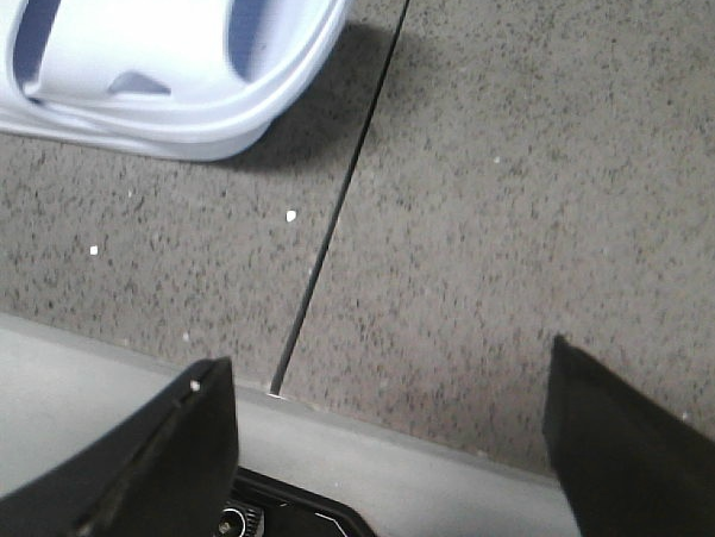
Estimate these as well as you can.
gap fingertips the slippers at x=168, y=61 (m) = 0.193
